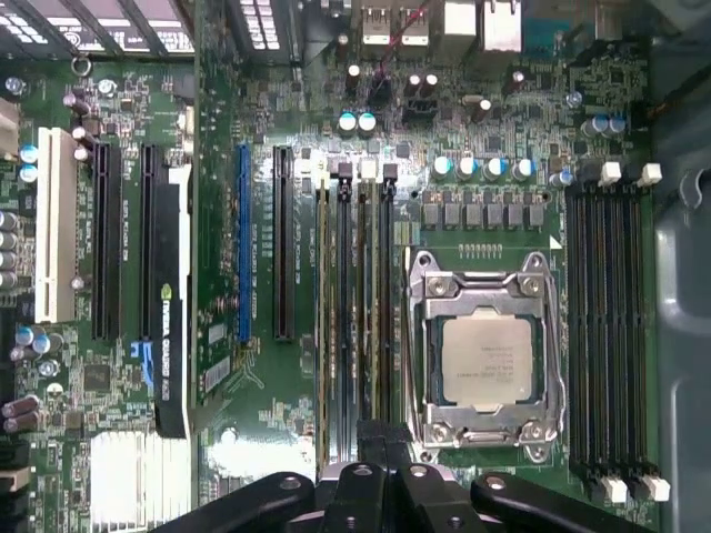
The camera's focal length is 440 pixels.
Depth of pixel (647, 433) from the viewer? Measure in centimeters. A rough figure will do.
Around 21 centimeters.
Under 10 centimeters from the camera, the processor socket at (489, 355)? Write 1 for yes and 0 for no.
0
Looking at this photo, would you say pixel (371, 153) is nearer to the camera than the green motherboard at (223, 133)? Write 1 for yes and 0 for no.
0
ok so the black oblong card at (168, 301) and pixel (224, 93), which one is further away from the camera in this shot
That would be pixel (224, 93).
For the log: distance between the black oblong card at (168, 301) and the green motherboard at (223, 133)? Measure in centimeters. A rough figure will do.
Just about 7 centimeters.
